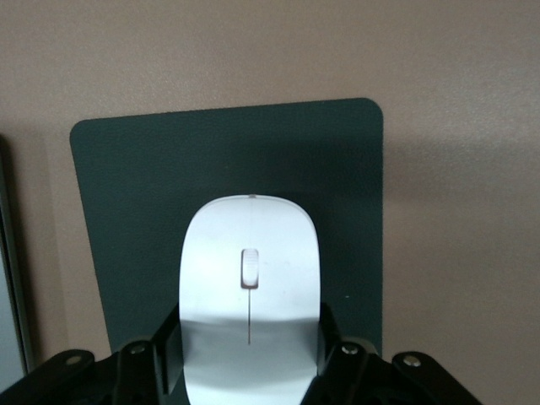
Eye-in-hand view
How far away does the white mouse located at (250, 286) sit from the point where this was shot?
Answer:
12.8 cm
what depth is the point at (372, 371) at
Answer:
10.8 cm
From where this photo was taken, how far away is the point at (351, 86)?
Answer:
16.2 cm
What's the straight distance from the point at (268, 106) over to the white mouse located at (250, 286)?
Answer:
8.9 cm
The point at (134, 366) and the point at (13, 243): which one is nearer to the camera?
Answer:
the point at (134, 366)
